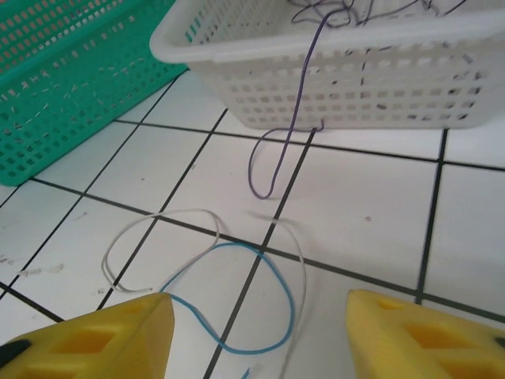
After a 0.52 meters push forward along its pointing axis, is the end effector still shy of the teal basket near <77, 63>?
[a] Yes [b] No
[b]

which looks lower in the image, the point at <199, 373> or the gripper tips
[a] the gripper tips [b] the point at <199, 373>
[b]

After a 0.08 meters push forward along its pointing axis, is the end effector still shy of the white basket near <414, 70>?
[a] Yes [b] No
[a]

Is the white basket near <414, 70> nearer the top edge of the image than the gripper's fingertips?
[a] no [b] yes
[b]

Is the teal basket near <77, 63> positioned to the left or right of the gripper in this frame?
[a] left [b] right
[a]

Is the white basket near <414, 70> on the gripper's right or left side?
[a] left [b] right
[b]

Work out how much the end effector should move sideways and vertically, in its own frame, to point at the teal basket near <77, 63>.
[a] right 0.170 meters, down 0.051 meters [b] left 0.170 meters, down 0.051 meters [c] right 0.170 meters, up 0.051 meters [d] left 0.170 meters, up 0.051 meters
[d]

